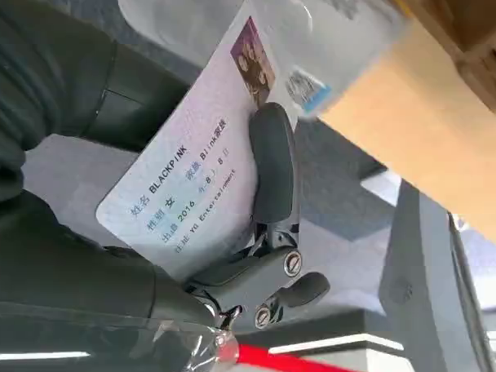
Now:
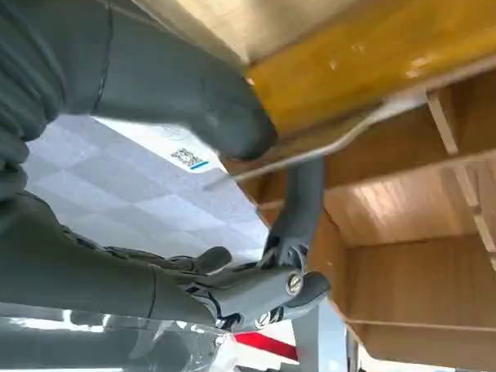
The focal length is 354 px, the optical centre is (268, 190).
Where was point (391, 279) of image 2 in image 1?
out of view
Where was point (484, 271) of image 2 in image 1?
out of view
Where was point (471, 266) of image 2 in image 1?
out of view
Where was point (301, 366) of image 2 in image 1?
out of view
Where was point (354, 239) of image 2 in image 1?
out of view
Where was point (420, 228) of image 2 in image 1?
out of view
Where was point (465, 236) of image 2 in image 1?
out of view
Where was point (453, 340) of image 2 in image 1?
out of view
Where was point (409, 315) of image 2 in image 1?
out of view
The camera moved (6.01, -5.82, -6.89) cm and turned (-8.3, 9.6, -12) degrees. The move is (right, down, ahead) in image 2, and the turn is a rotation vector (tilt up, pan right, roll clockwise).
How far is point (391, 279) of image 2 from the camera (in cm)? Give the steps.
Match in image 1: out of view, so can't triangulate
Estimated depth ≈ 22.4 cm
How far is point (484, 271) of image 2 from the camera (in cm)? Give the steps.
Match in image 1: out of view, so can't triangulate
Estimated depth ≈ 19.1 cm
